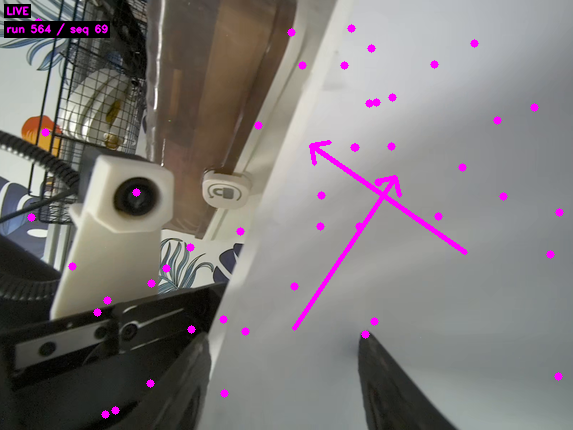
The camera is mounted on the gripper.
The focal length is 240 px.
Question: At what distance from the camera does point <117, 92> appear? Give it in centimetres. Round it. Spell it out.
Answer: forty centimetres

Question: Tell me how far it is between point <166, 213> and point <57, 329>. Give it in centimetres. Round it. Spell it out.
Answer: seven centimetres

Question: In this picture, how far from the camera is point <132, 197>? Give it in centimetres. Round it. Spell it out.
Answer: twelve centimetres

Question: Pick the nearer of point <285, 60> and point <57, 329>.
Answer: point <57, 329>

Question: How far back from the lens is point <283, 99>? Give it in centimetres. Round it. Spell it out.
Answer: nineteen centimetres

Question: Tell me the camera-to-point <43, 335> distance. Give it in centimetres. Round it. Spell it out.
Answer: eleven centimetres

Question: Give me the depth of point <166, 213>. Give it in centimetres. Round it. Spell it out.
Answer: thirteen centimetres

